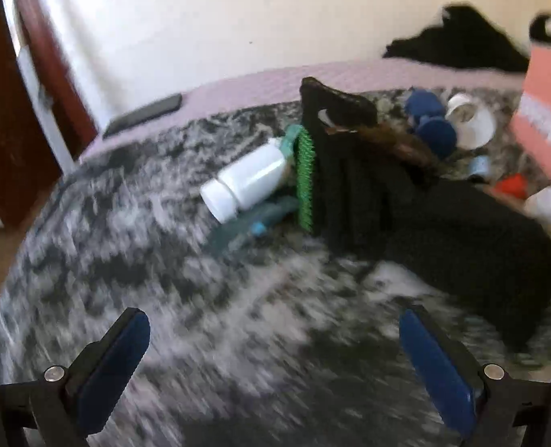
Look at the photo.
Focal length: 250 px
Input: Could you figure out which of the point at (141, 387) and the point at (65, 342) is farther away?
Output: point at (65, 342)
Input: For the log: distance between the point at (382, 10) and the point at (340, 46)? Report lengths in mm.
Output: 159
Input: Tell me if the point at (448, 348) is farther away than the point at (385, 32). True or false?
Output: false
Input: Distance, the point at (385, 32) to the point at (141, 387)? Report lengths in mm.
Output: 809
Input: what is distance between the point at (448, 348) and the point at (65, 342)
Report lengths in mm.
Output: 346
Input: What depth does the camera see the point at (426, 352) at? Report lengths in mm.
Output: 78
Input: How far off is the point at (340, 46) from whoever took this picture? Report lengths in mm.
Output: 521
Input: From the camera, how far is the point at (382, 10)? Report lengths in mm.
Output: 431
